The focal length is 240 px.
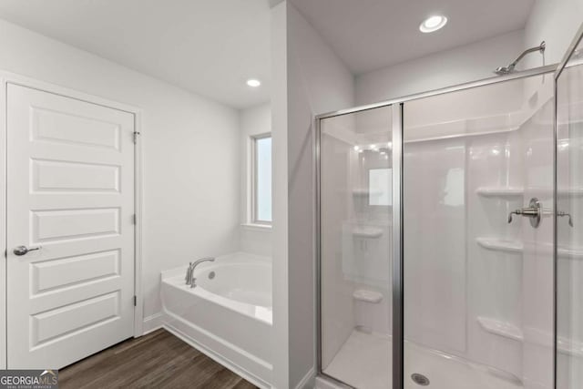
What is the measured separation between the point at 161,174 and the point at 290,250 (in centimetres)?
172

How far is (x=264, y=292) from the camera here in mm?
2928

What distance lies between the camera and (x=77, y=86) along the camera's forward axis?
191cm

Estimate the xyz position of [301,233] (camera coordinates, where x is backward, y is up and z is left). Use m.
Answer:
(-1.60, -0.26, -0.06)

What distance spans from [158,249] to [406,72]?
2.91m

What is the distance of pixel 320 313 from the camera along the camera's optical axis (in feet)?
5.69

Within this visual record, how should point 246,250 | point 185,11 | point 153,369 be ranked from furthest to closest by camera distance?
point 246,250, point 153,369, point 185,11

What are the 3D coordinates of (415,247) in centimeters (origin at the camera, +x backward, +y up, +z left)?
(-158, -35, -81)

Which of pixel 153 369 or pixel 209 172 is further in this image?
pixel 209 172

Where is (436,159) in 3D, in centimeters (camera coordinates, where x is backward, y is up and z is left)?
(-155, 22, -93)

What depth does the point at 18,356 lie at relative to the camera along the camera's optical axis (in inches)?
64.3

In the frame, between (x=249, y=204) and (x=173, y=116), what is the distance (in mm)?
1392

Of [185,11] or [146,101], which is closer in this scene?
[185,11]

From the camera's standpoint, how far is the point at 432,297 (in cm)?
162

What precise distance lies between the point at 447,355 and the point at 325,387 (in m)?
0.84

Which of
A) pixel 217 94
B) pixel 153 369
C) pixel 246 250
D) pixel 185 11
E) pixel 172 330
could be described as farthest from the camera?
pixel 246 250

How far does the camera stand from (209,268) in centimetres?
281

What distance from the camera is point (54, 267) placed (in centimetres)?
179

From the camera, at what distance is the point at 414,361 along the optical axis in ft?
5.00

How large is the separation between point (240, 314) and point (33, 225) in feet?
5.21

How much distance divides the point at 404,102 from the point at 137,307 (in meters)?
2.75

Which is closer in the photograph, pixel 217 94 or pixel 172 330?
pixel 172 330

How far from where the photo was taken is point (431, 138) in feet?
5.07
